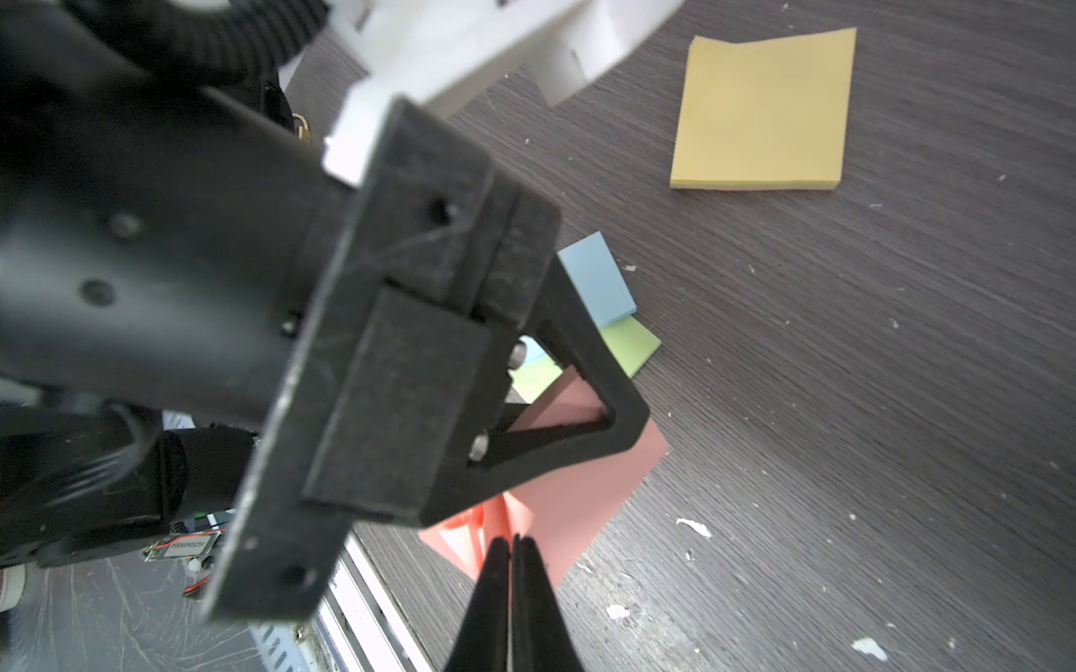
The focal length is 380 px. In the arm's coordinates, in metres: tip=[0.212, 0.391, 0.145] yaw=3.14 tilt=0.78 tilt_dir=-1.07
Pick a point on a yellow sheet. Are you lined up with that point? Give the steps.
Yellow sheet: at (764, 108)
Where the gripper would land if lowered straight down: (559, 526)
Offset right in the picture ≈ 0.085 m
Offset up in the picture ≈ 0.179 m
Picture right, in the arm's axes = (cos(yaw), sin(yaw)) = (cos(3.14), sin(3.14)) = (-1.000, 0.002)
Picture up, in the arm's axes = (-sin(yaw), cos(yaw)) = (-0.002, -1.000)
Move = offset right · picture right + offset up · picture up = 0.085 · (-1.000, 0.002) + 0.179 · (-0.002, -1.000) = (-0.085, -0.179) m
Target = tip + move = (0.212, 0.391) + (-0.085, -0.179) = (0.127, 0.212) m
Distance to move = √((-0.085)² + (-0.179)²) = 0.198 m
Lined up (within 0.02 m)? 0.198 ≥ 0.02, so no
